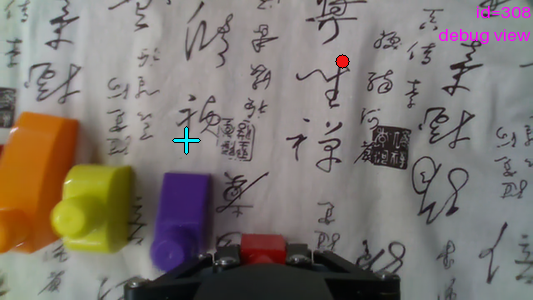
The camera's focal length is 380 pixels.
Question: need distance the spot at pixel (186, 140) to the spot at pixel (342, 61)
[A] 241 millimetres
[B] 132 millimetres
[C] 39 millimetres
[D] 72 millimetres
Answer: [B]

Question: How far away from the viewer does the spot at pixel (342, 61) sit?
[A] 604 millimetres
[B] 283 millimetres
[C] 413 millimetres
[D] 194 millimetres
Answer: [B]

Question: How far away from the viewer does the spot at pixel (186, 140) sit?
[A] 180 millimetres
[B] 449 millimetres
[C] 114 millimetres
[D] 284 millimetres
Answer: [D]

